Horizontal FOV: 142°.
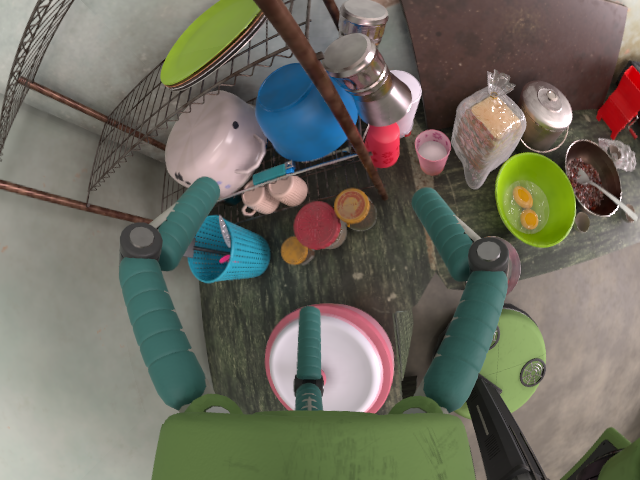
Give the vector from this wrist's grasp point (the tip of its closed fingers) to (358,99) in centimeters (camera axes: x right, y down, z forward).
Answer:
(4.4, -15.2, 11.8)

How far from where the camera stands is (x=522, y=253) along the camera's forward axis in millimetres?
407

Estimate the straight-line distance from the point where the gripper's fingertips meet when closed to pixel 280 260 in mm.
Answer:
490

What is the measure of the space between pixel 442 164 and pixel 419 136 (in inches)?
2.72

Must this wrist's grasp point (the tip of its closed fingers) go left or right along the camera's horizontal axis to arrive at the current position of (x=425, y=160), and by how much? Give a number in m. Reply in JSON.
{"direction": "right", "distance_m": 0.196}

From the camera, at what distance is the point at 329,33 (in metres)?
0.340

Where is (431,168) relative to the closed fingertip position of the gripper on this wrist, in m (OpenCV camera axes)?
(0.220, -0.140, 0.328)

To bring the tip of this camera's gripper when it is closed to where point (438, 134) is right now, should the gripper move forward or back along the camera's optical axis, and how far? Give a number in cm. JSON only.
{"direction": "forward", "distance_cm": 29.9}

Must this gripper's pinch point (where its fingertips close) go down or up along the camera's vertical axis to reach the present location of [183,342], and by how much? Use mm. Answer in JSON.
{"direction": "down", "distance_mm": 25}

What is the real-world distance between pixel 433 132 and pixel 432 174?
0.094 meters

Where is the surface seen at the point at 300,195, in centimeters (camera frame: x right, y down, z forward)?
(-3.9, -8.9, 51.0)

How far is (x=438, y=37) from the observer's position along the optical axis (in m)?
0.309

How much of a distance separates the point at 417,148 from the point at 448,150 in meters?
0.061

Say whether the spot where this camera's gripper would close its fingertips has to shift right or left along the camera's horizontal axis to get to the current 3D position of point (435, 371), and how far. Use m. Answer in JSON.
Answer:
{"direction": "right", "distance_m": 0.032}

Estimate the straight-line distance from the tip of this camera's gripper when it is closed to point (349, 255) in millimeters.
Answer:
423

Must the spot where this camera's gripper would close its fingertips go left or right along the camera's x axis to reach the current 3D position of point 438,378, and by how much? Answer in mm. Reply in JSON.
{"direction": "right", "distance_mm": 32}

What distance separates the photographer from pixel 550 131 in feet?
1.009

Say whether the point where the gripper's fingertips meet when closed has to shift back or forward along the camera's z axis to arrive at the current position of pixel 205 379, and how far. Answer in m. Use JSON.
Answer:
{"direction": "back", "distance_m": 0.077}

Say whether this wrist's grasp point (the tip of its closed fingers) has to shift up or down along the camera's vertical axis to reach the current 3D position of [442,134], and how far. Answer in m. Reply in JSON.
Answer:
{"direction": "up", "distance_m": 0.199}

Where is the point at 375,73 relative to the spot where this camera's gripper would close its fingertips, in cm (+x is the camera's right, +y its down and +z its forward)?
(5.5, -15.8, 7.5)
